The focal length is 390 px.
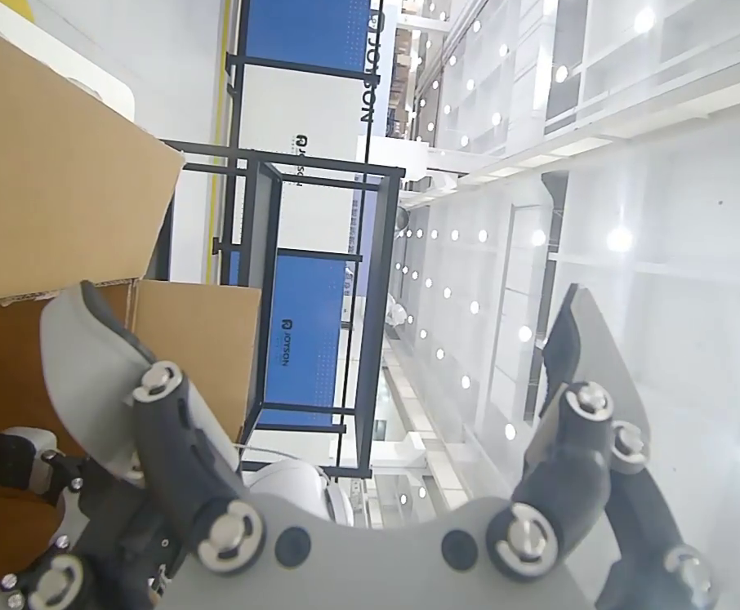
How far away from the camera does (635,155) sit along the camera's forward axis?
4008 mm

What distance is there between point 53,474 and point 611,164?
5.225 m

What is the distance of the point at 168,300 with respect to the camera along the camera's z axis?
0.386 meters

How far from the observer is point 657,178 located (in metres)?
3.852

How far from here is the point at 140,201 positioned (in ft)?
0.974

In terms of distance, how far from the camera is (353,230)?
3.120m

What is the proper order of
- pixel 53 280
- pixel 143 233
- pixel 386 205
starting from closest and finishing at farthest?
pixel 53 280, pixel 143 233, pixel 386 205

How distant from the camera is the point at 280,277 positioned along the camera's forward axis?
3.080 m

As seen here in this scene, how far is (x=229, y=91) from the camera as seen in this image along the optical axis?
2840 mm

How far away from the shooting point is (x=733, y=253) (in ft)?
10.945

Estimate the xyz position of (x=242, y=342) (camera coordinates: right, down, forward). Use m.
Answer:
(-0.139, 0.041, 0.434)

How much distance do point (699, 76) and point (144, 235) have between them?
15.736 feet

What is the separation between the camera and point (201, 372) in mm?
414

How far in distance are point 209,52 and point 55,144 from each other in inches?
111.96

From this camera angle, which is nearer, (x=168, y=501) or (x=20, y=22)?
(x=168, y=501)

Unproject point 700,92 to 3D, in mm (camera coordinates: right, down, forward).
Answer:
(3045, -1938, 3236)

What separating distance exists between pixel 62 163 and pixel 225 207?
3.094 meters

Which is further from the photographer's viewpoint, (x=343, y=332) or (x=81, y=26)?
(x=343, y=332)

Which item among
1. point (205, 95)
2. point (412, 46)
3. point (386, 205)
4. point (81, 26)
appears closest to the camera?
point (386, 205)

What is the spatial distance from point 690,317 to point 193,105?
456.8 centimetres

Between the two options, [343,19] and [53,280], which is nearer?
[53,280]

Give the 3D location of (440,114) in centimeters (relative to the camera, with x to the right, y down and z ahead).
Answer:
(114.6, -308.1, 608.0)

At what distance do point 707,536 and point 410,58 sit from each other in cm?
688.0
